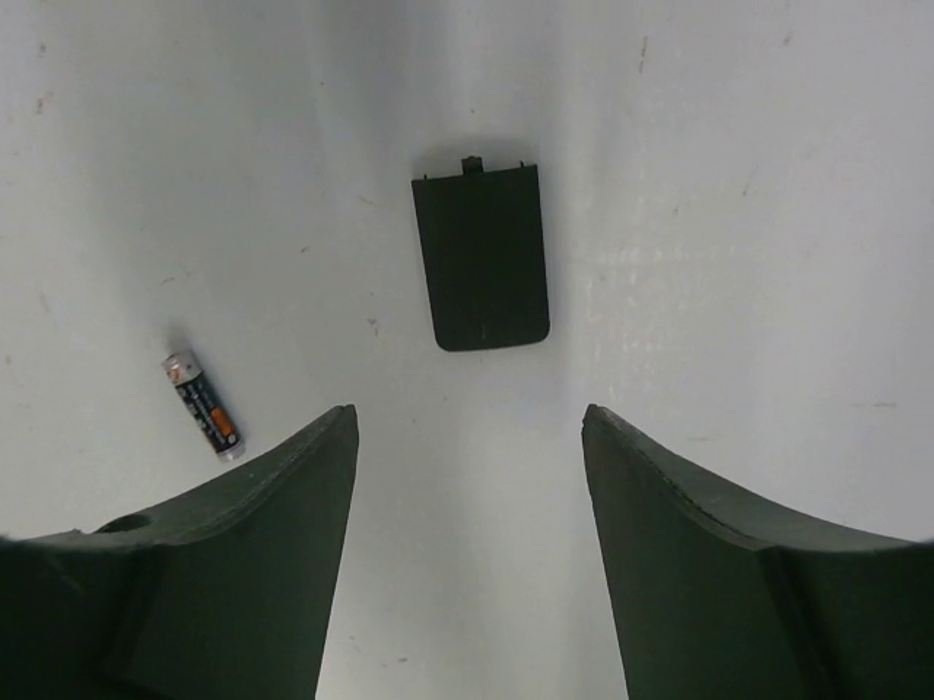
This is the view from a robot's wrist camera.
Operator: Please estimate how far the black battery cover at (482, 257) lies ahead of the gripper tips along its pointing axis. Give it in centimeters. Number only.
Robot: 5.5
